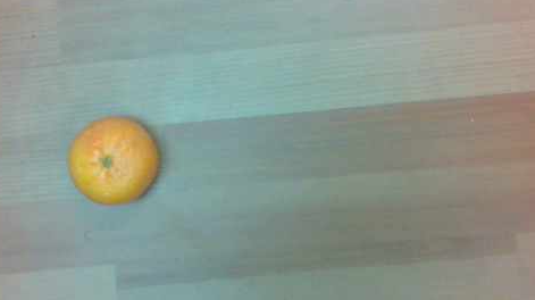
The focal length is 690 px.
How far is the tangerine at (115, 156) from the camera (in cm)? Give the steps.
Real size ≈ 5.1 cm
Edges: (81, 192), (143, 129)
Size in the image = √((143 − 81)² + (192 − 129)²) = 88 px
Depth = focal length × real size ÷ size in the image = 690 × 5.1 ÷ 88 = 40.0 cm
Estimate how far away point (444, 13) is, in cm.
42.5
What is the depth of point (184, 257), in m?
0.425
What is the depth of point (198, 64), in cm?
42.9
